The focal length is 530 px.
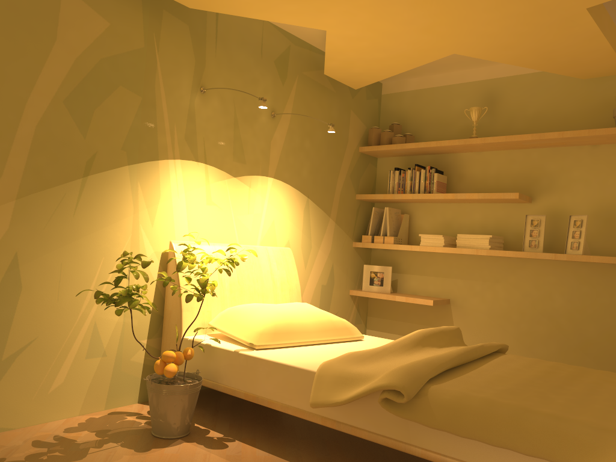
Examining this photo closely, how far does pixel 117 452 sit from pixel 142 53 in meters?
1.97

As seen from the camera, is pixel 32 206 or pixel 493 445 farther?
pixel 32 206

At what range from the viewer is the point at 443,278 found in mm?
4255

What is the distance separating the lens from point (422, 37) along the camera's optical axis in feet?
10.1

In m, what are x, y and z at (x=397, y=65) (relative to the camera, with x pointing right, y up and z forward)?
(0.59, 1.10, 3.55)

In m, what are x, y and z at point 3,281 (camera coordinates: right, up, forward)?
(-1.33, -0.22, 2.34)

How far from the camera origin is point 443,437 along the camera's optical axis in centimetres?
190

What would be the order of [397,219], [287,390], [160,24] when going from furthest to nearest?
[397,219]
[160,24]
[287,390]

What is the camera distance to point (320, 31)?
12.1 feet

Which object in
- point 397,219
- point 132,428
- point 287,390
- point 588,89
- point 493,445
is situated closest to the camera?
point 493,445

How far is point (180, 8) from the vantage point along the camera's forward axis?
302cm

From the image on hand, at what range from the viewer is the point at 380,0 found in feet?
8.71

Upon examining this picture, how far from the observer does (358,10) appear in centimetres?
278

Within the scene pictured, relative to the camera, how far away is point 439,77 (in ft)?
14.4

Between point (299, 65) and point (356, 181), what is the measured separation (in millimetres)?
1104

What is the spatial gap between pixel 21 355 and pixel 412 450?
1.76 metres

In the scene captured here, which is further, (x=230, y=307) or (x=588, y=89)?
(x=588, y=89)

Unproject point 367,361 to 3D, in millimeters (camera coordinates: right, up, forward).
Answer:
(256, -565, 2305)

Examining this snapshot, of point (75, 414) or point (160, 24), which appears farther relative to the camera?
point (160, 24)

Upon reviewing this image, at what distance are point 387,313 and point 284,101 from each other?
1.99 meters

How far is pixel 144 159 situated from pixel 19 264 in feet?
2.72

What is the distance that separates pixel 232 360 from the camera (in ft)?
8.47

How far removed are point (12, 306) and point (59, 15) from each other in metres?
1.35
